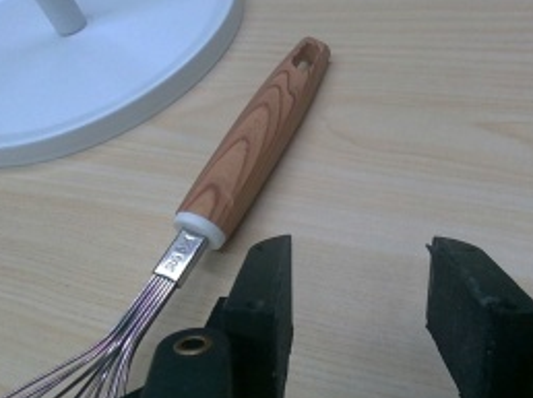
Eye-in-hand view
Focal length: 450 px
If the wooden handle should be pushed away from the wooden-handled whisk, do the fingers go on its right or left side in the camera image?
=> left
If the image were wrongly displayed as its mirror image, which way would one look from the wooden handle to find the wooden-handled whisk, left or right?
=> right
